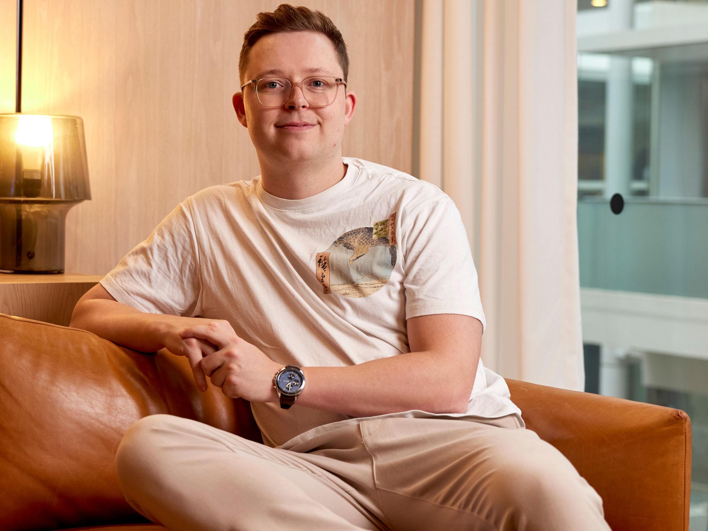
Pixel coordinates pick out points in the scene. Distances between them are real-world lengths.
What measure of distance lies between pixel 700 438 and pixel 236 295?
1.91 m

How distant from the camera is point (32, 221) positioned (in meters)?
2.01

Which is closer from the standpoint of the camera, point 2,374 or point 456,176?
point 2,374

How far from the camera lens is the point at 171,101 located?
2.37 metres

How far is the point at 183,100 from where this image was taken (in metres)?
2.39

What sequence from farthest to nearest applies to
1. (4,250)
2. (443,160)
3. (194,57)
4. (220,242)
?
(443,160)
(194,57)
(4,250)
(220,242)

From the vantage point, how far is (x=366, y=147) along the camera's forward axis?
2.79 metres

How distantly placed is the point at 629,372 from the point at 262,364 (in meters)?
1.91

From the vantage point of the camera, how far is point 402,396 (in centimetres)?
141

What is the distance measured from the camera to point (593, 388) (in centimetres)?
296

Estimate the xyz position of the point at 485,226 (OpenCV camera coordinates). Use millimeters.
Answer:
(404, -119, 2578)

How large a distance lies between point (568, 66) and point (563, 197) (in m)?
0.38

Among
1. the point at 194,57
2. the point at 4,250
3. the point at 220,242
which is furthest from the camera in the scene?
the point at 194,57

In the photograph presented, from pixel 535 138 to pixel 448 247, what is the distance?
38.2 inches

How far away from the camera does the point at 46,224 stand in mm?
2035

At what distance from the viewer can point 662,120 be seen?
9.27 ft

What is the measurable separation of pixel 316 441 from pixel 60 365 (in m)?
0.49

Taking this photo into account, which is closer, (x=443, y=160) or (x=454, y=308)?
(x=454, y=308)

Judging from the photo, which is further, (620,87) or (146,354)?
(620,87)

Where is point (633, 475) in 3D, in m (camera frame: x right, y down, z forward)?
(0.45, 0.34, 1.35)

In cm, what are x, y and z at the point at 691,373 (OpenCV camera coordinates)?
(110, 35, 277)

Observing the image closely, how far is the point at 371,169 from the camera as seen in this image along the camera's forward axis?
1744 millimetres

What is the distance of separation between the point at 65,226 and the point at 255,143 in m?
0.82
